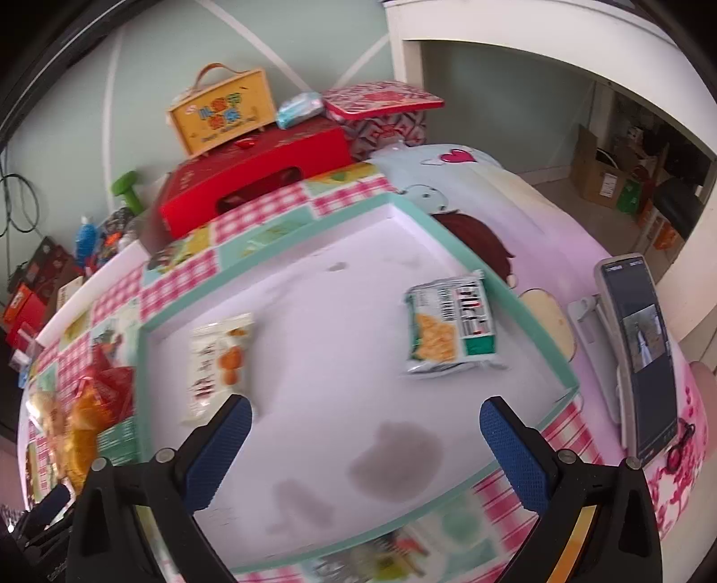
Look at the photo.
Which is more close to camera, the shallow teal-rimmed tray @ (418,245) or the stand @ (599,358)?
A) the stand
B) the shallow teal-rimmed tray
A
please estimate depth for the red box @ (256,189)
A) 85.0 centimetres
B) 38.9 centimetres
B
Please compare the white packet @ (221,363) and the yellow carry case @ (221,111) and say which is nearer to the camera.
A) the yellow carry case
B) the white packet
B
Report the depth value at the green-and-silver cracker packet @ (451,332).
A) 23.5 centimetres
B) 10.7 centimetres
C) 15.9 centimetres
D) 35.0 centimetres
C
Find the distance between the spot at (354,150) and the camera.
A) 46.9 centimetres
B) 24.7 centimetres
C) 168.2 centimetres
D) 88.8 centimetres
A
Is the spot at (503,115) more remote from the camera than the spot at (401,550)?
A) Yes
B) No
A
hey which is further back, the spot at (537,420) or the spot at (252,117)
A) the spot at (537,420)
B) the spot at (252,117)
B
